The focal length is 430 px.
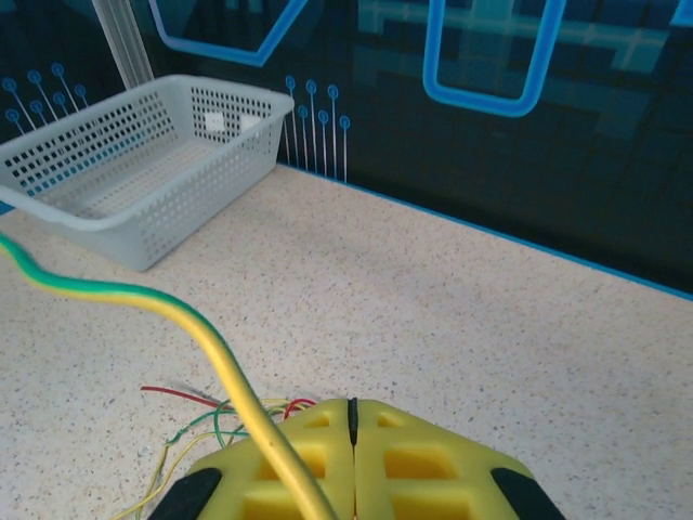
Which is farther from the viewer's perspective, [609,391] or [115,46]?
[115,46]

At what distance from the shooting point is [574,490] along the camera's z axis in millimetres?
315

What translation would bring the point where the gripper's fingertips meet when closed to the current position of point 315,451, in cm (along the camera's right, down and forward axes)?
(-0.7, -0.3, -2.2)

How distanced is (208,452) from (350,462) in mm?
325

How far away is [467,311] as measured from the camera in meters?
0.445

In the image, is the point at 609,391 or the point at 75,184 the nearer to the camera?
the point at 609,391

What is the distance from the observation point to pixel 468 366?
396 mm

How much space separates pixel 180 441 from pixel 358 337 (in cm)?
18.3

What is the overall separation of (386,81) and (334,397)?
37.8 cm

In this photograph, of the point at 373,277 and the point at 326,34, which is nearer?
the point at 373,277

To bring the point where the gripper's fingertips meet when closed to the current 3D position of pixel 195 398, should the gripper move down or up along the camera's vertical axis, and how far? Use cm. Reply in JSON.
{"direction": "down", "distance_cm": 8.1}

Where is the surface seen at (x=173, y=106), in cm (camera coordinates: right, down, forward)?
(-28.8, -26.1, 69.6)

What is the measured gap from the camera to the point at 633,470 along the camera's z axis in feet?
1.060

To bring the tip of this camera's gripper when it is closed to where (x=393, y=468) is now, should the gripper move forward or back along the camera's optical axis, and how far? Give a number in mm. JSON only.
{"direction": "back", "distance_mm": 22}

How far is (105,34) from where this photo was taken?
2.284ft

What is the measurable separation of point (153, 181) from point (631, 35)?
61.4 centimetres

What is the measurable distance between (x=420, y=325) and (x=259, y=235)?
240 mm

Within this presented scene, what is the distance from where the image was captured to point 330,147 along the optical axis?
63.3 centimetres

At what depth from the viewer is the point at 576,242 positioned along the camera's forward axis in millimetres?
510

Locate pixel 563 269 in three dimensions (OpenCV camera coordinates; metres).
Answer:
(0.249, 0.006, 0.487)

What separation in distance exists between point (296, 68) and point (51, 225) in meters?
0.378

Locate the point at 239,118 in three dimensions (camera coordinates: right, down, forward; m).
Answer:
(-0.170, -0.229, 0.663)

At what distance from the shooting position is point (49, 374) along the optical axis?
15.80 inches

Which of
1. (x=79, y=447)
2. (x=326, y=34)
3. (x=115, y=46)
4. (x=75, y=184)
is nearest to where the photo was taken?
(x=79, y=447)

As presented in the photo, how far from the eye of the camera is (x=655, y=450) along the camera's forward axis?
1.097ft

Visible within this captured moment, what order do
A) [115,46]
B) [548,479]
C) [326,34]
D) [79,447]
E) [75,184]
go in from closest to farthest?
1. [548,479]
2. [79,447]
3. [326,34]
4. [75,184]
5. [115,46]

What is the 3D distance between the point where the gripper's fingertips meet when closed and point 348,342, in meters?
0.329
